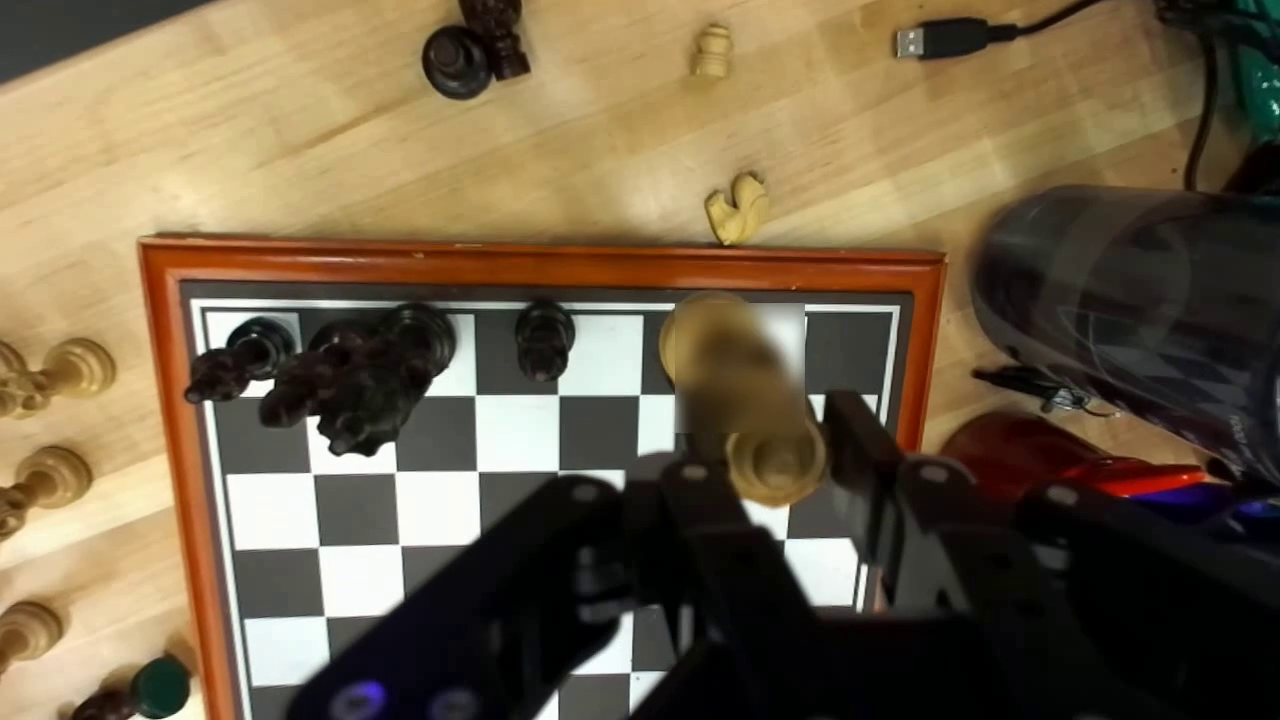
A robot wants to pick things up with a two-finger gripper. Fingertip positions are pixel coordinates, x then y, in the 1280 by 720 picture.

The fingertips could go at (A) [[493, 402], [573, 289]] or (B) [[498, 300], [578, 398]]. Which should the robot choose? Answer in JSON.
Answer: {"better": "B", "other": "blocked"}

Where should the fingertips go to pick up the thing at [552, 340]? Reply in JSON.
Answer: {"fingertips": [[543, 304], [546, 383]]}

